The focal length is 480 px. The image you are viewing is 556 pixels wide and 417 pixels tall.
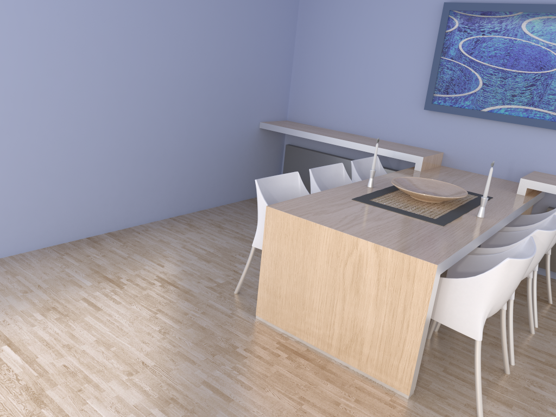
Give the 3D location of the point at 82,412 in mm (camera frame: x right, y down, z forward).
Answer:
(-832, 872, 2053)

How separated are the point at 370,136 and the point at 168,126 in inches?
78.1

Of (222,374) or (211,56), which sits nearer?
(222,374)

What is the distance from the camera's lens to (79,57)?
11.2 feet

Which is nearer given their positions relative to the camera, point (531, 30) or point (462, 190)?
point (462, 190)

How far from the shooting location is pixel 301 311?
2.69 m

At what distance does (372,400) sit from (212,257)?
70.1 inches

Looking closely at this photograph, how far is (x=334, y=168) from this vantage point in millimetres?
3685

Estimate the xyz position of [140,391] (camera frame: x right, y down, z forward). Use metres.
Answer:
(-0.63, 0.84, 2.21)

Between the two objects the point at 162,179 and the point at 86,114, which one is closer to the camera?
the point at 86,114

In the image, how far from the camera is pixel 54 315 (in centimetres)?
274

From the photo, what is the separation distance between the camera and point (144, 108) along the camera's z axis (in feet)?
12.9

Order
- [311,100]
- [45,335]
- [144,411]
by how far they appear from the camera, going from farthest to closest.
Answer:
[311,100], [45,335], [144,411]

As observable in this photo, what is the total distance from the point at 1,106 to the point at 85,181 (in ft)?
2.63

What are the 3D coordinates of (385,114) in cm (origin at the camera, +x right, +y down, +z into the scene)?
(105, -91, 467)

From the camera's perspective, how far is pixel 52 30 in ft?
10.5

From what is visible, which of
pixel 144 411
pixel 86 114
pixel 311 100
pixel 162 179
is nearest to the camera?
pixel 144 411

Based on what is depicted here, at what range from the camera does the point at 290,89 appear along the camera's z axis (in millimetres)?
5330

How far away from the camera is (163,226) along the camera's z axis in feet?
13.9

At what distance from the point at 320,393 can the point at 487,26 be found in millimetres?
3216

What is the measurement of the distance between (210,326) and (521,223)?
7.83 feet

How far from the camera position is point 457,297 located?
89.1 inches

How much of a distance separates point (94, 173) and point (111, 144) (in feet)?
0.87
